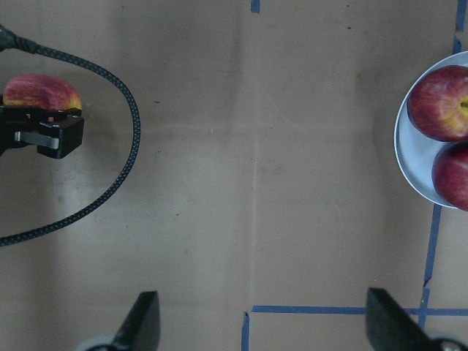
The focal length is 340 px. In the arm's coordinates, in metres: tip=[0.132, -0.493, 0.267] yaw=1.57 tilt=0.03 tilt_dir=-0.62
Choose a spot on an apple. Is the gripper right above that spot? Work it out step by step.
Apple: pixel (437, 100)
Spot straight below the gripper: (250, 196)
Gap right in the image ≈ 0.188 m
Gap up in the image ≈ 0.108 m
Image right, in the arm's axes = (cos(yaw), sin(yaw)) = (cos(1.57), sin(1.57)) = (0.001, 1.000)
Image up, in the arm's axes = (-sin(yaw), cos(yaw)) = (-1.000, 0.001)
Move = gap right * image right + gap up * image up = 0.188 * (0.001, 1.000) + 0.108 * (-1.000, 0.001) = (-0.108, 0.188) m
Goal = tip + move = (0.132, -0.493) + (-0.108, 0.188) = (0.024, -0.305) m
Distance to move = sqrt((-0.108)^2 + 0.188^2) = 0.217 m
Lined up (within 0.02 m)? 0.217 >= 0.02, so no
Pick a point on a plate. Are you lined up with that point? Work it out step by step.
Plate: pixel (417, 150)
Spot straight below the gripper: (250, 196)
Gap right in the image ≈ 0.203 m
Gap up in the image ≈ 0.055 m
Image right, in the arm's axes = (cos(yaw), sin(yaw)) = (cos(1.57), sin(1.57)) = (0.001, 1.000)
Image up, in the arm's axes = (-sin(yaw), cos(yaw)) = (-1.000, 0.001)
Move = gap right * image right + gap up * image up = 0.203 * (0.001, 1.000) + 0.055 * (-1.000, 0.001) = (-0.055, 0.203) m
Goal = tip + move = (0.132, -0.493) + (-0.055, 0.203) = (0.077, -0.290) m
Distance to move = sqrt((-0.055)^2 + 0.203^2) = 0.210 m
Lined up (within 0.02 m)? 0.210 >= 0.02, so no
